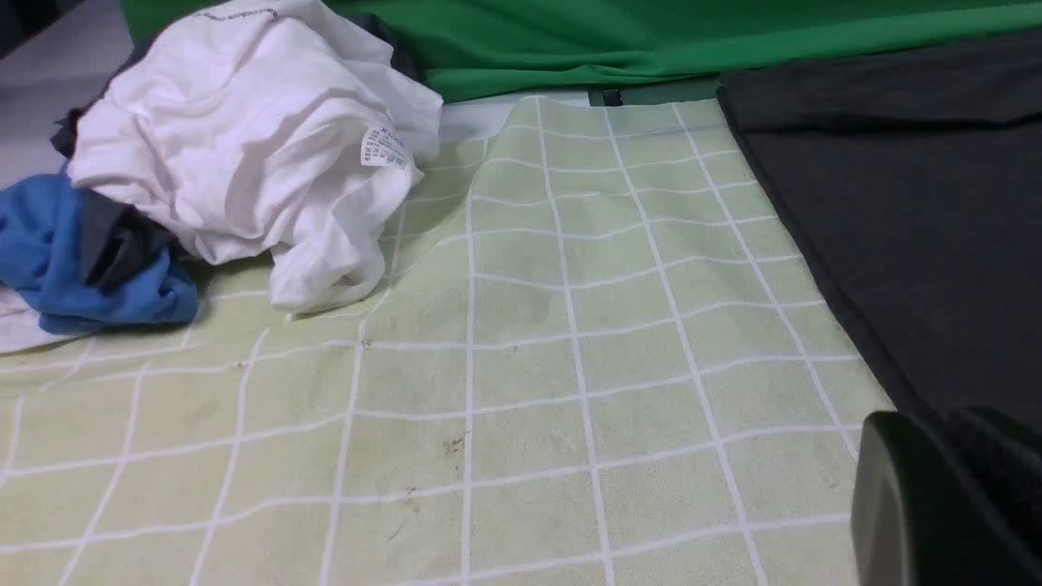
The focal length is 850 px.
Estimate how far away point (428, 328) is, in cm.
38.2
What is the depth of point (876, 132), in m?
0.518
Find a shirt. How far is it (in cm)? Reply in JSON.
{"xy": [985, 219], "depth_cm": 42.2}
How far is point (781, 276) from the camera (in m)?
0.406
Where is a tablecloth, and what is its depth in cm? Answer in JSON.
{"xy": [562, 334], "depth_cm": 38.1}
